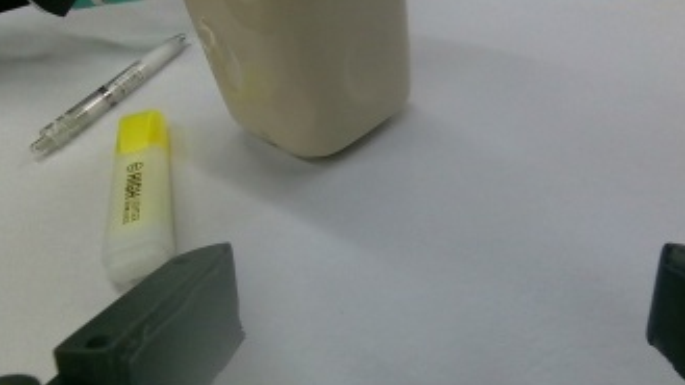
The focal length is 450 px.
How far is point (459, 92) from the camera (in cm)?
25.9
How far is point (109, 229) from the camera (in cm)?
18.3
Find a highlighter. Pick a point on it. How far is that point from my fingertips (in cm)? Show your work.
Where the fingertips would meet: pixel (436, 265), depth ≈ 11.2 cm
Highlighter: pixel (140, 234), depth ≈ 17.6 cm
Ahead = object depth - fingertip depth = 17.6 - 11.2 = 6.4 cm
Right of the fingertips ≈ -11.1 cm
Down from the fingertips ≈ -0.7 cm
Straight-line distance = √(ahead² + right² + down²) = √(6.4² + (-11.1)² + (-0.7)²) = 12.8 cm
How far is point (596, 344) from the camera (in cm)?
14.4
